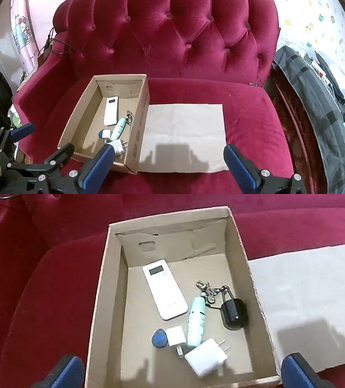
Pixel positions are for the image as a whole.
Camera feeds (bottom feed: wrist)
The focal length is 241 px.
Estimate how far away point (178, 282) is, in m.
0.450
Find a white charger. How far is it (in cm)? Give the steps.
Pixel: (207, 358)
Edge pixels: (191, 368), (221, 348)
Size in the image = √((221 − 191)² + (368 − 348)²) = 36 px
Physical size ≈ 5.1 cm
Depth = focal length × physical size ÷ size in the image = 241 × 5.1 ÷ 36 = 34.1 cm
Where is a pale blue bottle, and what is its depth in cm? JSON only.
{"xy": [197, 319], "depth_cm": 36.9}
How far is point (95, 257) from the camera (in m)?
0.539
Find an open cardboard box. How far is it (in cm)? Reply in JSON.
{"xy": [103, 314], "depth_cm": 32.2}
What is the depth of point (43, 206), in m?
0.546
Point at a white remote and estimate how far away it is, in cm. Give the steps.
Pixel: (165, 293)
Edge pixels: (152, 295), (177, 284)
Size in the image = √((177 − 152)² + (295 − 284)²) = 27 px
Physical size ≈ 4.7 cm
Depth = focal length × physical size ÷ size in the image = 241 × 4.7 ÷ 27 = 42.0 cm
